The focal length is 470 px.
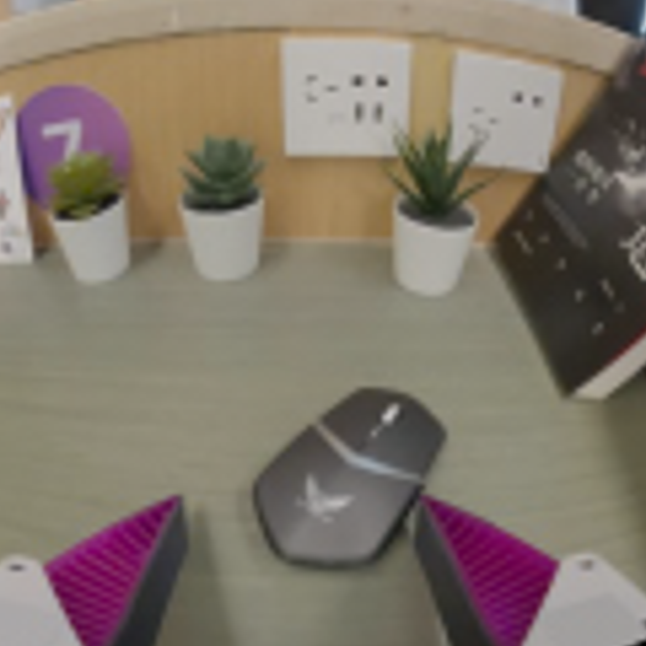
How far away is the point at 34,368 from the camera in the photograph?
26.2 centimetres

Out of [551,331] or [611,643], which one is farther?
[551,331]

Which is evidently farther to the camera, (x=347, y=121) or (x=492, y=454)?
(x=347, y=121)

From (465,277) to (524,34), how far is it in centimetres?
19.5

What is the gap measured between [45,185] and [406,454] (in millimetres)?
352

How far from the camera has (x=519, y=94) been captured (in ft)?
0.973

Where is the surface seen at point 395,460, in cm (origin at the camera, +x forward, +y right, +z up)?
(19.7, 3.2, -5.9)

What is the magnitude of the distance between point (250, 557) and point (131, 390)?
12.3cm

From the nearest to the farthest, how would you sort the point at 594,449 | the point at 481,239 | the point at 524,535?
1. the point at 524,535
2. the point at 594,449
3. the point at 481,239

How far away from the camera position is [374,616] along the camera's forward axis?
165mm

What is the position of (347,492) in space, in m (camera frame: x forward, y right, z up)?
(0.185, 0.011, -0.070)

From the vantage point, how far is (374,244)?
0.381 meters

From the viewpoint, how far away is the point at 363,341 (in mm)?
293

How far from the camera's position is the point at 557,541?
0.616 ft

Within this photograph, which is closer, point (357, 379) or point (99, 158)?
point (357, 379)

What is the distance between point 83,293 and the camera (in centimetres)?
32.6

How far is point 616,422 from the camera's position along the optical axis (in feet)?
0.793

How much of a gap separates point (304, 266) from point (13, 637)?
0.317 meters

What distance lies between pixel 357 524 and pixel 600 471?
0.144m

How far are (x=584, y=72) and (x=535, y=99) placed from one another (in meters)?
0.055

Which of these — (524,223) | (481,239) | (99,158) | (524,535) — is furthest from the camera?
(481,239)

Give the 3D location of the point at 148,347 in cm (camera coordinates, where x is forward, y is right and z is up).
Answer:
(28.3, -11.0, -1.5)

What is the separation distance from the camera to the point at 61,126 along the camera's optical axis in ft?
1.014
